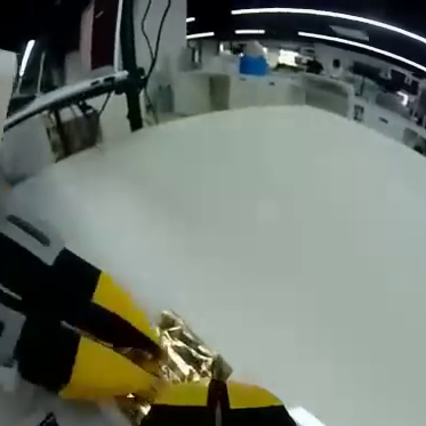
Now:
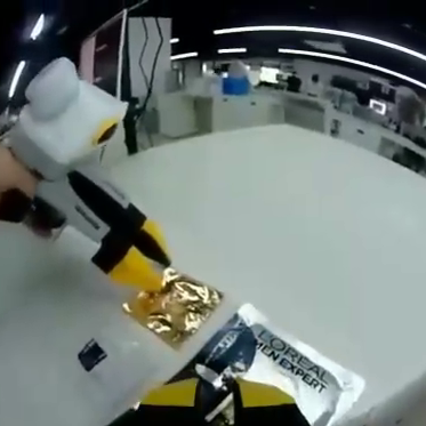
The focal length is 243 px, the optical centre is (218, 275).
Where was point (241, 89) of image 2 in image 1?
[259, 69]
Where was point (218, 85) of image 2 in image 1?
[236, 64]
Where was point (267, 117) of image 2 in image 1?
[287, 97]
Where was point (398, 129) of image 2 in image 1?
[419, 121]
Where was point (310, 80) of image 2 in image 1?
[330, 65]
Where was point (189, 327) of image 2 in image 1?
hidden
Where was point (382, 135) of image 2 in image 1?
[405, 125]
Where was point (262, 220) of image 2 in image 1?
[294, 231]
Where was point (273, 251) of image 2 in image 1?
[311, 285]
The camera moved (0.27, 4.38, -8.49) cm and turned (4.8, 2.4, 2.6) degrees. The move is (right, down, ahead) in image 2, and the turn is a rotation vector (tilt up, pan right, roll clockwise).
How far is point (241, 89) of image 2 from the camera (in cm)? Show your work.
In image 1: (259, 69)
Lens distortion: too large to triangulate
Depth by eye ≈ 223.2 cm
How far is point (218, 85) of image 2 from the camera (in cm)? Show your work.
In image 1: (236, 64)
Lens distortion: too large to triangulate
Depth by eye ≈ 232.8 cm
